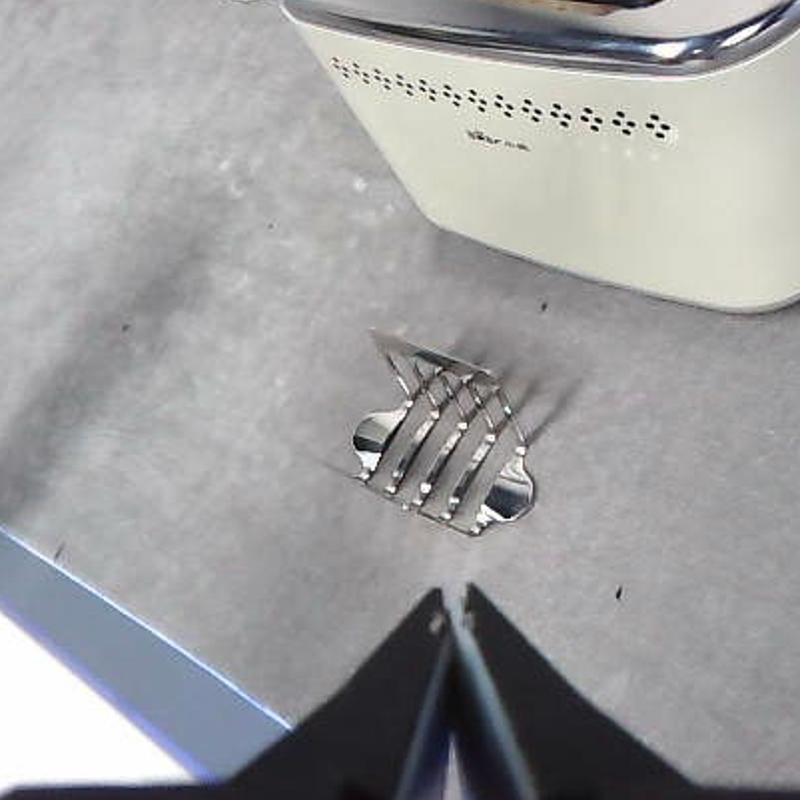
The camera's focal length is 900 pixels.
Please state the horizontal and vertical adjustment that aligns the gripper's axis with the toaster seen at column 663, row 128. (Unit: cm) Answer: right by 7.4, then up by 5.8
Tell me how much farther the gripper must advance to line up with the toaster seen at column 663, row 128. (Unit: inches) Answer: 9.4
